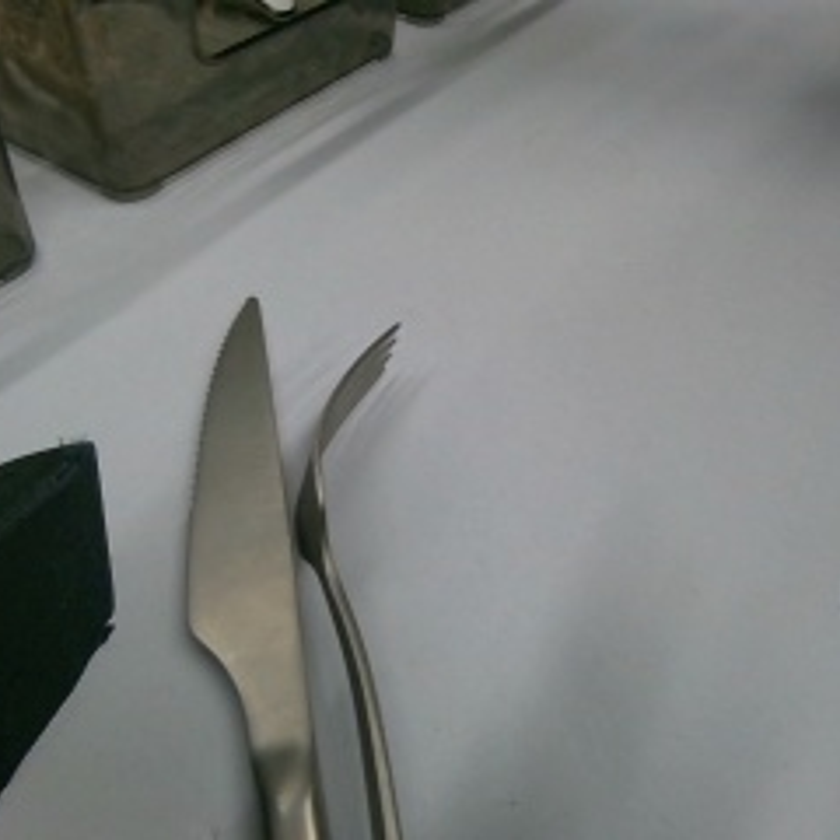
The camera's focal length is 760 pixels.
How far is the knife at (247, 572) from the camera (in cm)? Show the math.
Actual size ≈ 2.1 cm
Endpoints: (189, 580), (296, 567)
Size in pixels = √((296 - 189)² + (580 - 567)²) = 108 px
Distance = focal length · actual size / size in pixels = 760 · 2.1 / 108 = 14.8 cm
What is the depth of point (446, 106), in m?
0.29
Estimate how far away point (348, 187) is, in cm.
24.9
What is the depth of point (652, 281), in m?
0.23
